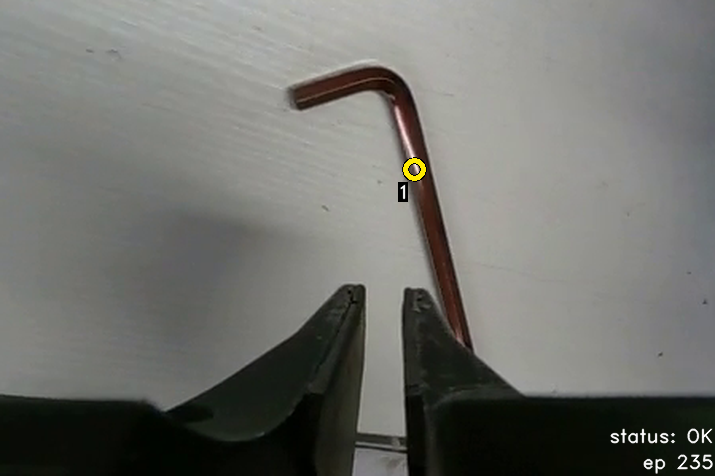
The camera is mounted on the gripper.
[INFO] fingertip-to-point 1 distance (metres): 0.094
